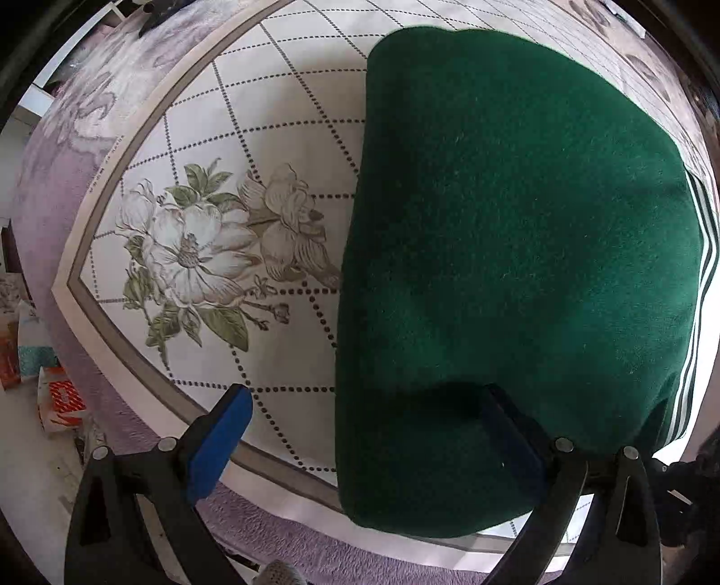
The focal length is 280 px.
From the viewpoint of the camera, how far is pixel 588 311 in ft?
0.363

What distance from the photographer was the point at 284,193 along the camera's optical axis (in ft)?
0.486

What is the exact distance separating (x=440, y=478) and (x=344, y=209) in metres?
0.147

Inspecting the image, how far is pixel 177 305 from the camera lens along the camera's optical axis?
0.146m

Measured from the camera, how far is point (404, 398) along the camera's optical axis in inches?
4.42

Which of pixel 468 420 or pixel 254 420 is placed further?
pixel 254 420

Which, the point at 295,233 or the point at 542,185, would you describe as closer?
the point at 542,185

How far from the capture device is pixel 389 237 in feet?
0.377

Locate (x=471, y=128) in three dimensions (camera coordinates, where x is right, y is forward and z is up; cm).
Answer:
(5.3, 10.7, 8.4)

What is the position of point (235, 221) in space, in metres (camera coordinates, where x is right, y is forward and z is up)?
(-0.074, 0.147, 0.049)

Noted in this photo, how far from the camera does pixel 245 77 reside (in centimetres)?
14.8

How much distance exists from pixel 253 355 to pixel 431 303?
10.0cm

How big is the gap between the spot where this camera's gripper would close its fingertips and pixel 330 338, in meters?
0.029

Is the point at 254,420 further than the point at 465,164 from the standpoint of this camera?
Yes

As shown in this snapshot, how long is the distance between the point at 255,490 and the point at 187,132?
25.6 centimetres

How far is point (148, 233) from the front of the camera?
0.146m

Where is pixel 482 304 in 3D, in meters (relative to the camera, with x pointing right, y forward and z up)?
(0.052, 0.111, 0.000)

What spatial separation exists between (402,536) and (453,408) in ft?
0.393

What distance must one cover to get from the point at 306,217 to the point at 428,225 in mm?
71

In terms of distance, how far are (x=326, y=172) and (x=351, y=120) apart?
0.138 ft

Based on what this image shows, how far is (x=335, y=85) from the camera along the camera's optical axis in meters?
0.149

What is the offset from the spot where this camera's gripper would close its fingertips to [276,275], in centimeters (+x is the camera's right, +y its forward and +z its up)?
(-4.6, 1.7, 5.0)

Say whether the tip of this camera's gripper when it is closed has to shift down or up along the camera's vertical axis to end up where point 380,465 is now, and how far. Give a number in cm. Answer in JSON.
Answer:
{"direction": "down", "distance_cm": 3.9}

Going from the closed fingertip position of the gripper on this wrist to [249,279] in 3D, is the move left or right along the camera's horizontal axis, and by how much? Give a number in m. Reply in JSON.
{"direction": "left", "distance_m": 0.063}

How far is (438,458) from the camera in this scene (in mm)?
108
